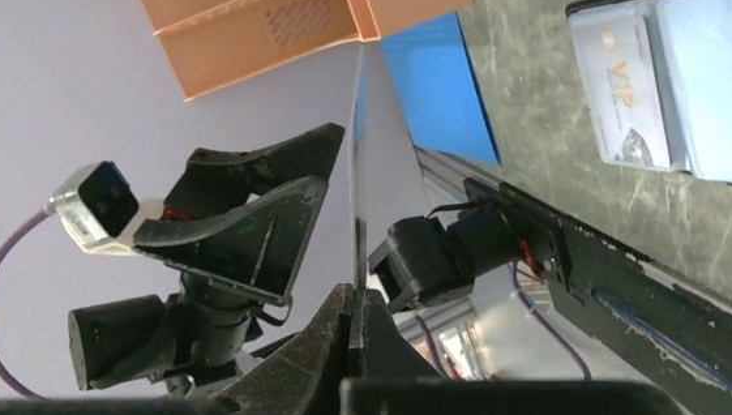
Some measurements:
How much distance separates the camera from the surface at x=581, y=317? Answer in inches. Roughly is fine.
21

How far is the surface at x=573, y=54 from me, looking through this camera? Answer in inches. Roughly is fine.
15

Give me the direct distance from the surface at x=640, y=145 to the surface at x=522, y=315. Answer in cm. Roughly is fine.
41

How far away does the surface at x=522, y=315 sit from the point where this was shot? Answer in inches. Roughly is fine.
27

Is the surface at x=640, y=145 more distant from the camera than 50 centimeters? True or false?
False

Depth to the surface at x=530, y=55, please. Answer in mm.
429

